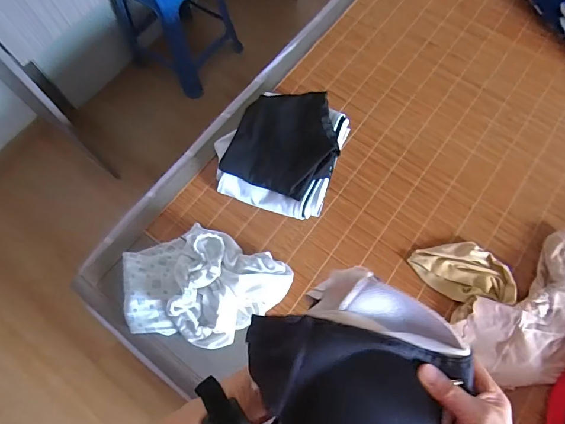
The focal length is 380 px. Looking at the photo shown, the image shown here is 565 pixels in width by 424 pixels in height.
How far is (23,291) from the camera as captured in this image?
1278mm

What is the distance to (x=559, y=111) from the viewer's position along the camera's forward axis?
893 mm

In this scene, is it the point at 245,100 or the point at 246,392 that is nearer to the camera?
the point at 246,392

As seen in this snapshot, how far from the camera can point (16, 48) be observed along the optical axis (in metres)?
0.886

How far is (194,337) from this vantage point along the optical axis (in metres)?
0.687

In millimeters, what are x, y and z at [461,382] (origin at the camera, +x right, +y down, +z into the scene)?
(153, 146, 325)

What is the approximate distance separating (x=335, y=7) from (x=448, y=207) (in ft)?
1.995

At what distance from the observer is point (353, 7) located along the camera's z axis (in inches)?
39.37

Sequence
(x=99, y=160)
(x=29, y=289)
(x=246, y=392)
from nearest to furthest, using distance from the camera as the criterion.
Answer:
(x=246, y=392)
(x=29, y=289)
(x=99, y=160)

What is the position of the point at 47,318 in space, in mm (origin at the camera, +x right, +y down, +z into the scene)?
(-785, 356, 1268)

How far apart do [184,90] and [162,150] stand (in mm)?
257

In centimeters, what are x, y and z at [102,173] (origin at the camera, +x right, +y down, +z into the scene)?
(-68.0, -14.6, 143.4)

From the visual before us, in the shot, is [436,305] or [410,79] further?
[410,79]

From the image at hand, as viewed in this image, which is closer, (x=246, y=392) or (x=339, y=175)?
(x=246, y=392)

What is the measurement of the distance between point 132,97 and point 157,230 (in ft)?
3.020

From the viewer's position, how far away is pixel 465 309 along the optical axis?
2.286 ft

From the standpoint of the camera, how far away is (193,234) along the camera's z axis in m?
0.724

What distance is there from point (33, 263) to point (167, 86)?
82.0 cm

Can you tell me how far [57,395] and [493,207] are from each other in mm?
1380

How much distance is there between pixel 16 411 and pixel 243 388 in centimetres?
121.7

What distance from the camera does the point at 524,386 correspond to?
0.650 m

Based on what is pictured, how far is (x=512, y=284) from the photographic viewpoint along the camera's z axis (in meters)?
0.711

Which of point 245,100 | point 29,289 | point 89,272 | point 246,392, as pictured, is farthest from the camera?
point 29,289
